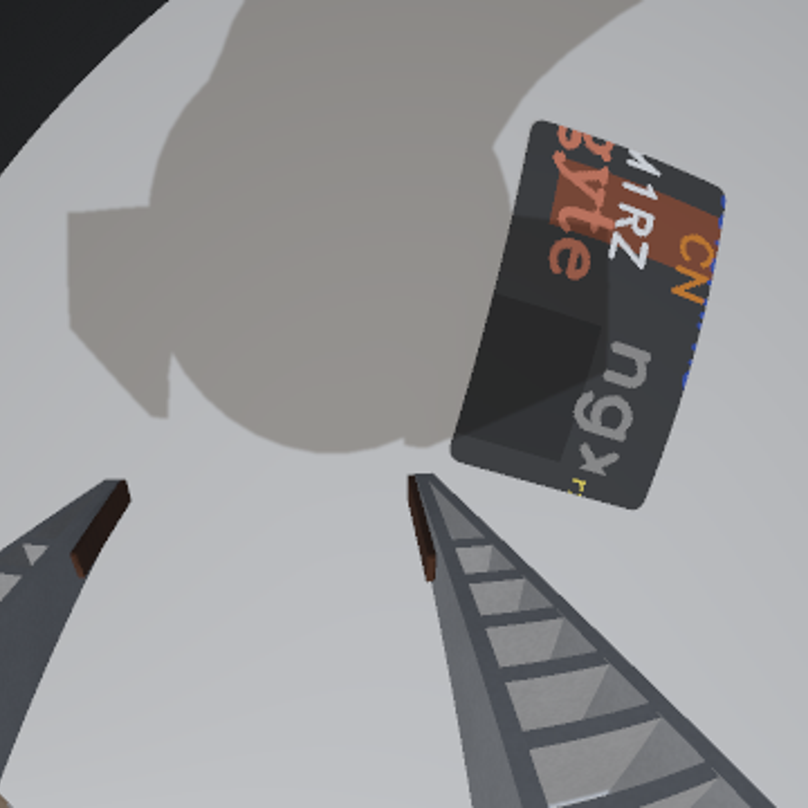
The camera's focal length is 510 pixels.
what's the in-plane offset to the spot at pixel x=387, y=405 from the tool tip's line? Right by 1.1 inches / up by 0.5 inches
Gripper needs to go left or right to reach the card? Right
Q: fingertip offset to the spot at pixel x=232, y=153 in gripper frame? Left by 0.4 inches / up by 2.9 inches / forward by 1.6 inches
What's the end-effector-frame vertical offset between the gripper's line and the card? Up by 1.4 inches
